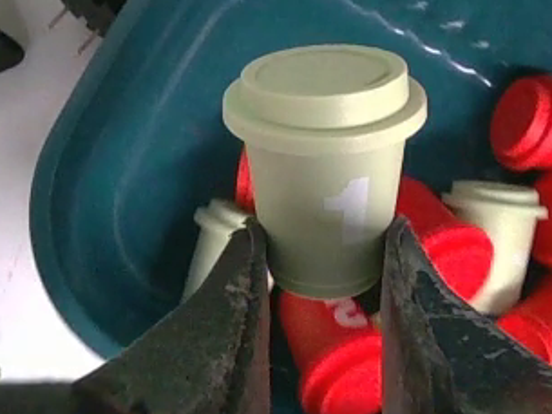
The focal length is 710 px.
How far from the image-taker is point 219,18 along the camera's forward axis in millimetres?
258

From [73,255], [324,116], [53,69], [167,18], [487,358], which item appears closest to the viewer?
[487,358]

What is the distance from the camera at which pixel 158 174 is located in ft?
0.836

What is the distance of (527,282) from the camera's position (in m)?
0.262

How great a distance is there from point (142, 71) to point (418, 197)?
0.334 ft

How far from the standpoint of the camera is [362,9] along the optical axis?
10.44 inches

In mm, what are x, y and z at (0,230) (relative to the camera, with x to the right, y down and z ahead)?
(-96, 8, 250)

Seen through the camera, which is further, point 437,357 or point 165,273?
point 165,273

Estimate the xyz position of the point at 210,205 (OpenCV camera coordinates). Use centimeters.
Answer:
(-2.2, -0.1, 23.6)

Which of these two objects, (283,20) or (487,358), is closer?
(487,358)

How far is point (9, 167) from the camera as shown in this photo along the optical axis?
0.251 meters

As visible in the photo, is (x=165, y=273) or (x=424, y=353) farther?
(x=165, y=273)

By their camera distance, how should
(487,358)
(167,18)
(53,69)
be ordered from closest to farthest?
(487,358)
(167,18)
(53,69)

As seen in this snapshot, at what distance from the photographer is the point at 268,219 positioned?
0.135 metres

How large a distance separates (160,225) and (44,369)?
6.3 cm

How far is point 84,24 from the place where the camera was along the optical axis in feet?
0.842

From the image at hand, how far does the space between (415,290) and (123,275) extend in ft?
0.515

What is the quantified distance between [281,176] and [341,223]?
0.014 meters

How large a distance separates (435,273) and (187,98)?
162 mm

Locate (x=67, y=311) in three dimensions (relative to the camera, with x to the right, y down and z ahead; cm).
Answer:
(-5.5, 2.7, 19.0)

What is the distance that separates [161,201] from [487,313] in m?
0.120

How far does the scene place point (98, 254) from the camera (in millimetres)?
236

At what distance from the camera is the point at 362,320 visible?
22.7cm
